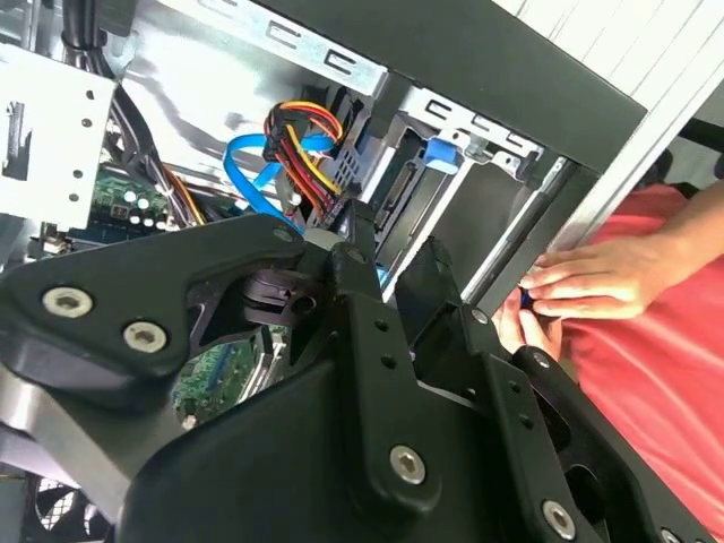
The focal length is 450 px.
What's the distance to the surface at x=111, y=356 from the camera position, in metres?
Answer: ~0.061 metres
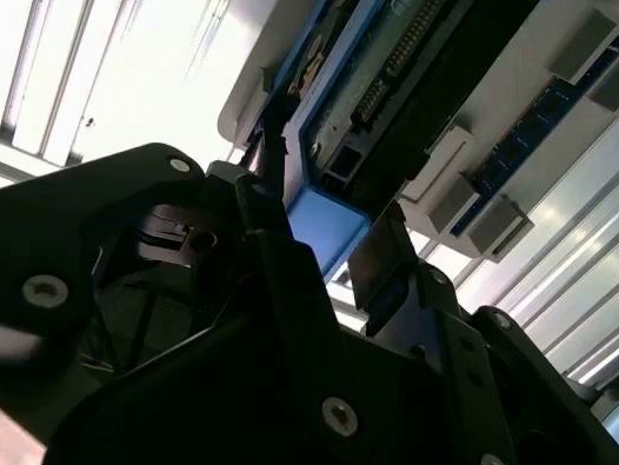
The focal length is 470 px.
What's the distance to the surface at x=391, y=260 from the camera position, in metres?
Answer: ~0.130 metres
